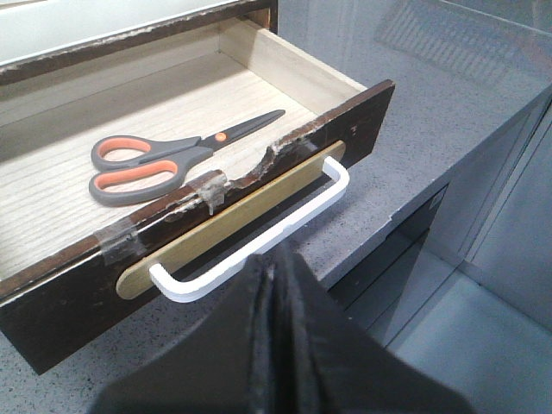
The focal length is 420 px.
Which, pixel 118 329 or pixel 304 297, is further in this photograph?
pixel 118 329

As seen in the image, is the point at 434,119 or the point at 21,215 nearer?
the point at 21,215

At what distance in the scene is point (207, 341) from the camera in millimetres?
70

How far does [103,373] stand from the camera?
0.352m

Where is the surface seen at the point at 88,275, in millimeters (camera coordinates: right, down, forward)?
(-97, 45, 220)

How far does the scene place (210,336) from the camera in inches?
2.82

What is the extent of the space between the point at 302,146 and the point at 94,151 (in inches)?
7.04

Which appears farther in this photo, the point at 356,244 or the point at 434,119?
the point at 434,119

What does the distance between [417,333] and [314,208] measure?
40.62 inches

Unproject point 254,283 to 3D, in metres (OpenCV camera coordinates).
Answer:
(-0.005, 0.022, 0.098)

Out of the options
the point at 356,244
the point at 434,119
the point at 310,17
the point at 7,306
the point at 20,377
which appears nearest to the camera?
the point at 7,306

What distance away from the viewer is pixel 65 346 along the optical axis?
238 millimetres

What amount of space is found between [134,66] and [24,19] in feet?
0.493

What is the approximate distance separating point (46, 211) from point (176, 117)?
0.481ft

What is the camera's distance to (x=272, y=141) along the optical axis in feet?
1.306

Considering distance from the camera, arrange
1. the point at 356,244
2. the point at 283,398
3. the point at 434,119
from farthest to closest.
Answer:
the point at 434,119 > the point at 356,244 > the point at 283,398

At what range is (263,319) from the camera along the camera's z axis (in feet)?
0.291

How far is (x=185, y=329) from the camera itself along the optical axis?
385mm

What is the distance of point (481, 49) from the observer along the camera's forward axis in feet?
2.633

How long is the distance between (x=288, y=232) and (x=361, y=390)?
23.6 cm

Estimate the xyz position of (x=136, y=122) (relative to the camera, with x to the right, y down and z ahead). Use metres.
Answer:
(-0.132, -0.061, 0.401)

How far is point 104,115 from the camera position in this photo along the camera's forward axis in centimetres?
40.4

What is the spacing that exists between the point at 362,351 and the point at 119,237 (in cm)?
18.3
